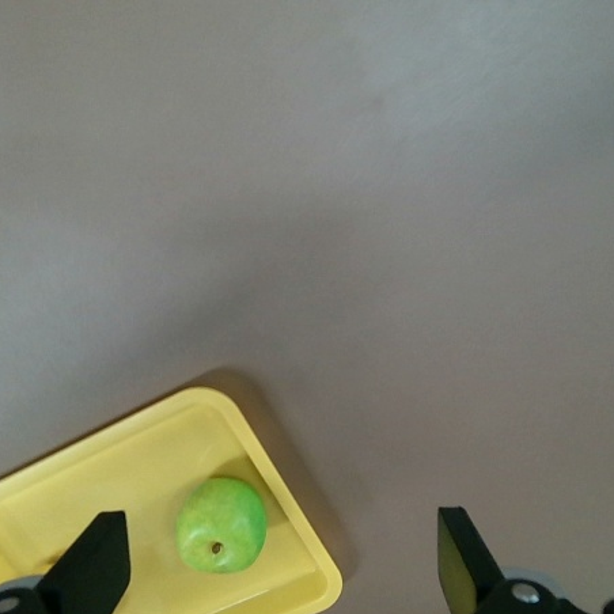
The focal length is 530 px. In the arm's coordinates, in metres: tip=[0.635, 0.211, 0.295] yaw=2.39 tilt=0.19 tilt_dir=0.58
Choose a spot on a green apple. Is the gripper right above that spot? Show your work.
Green apple: pixel (223, 516)
Going straight down, the gripper lands at: (316, 296)
Error right in the picture ≈ -0.079 m
Error up in the picture ≈ -0.175 m
Picture right, in the arm's axes = (cos(yaw), sin(yaw)) = (cos(2.39), sin(2.39)) = (-0.731, 0.683)
Picture up, in the arm's axes = (-sin(yaw), cos(yaw)) = (-0.683, -0.731)
Move = error right × picture right + error up × picture up = -0.079 × (-0.731, 0.683) + (-0.175) × (-0.683, -0.731) = (0.177, 0.074) m
Goal = tip + move = (0.635, 0.211) + (0.177, 0.074) = (0.812, 0.285) m
Distance to move = √(0.177² + 0.074²) = 0.192 m
Lined up (within 0.02 m)? 0.192 ≥ 0.02, so no
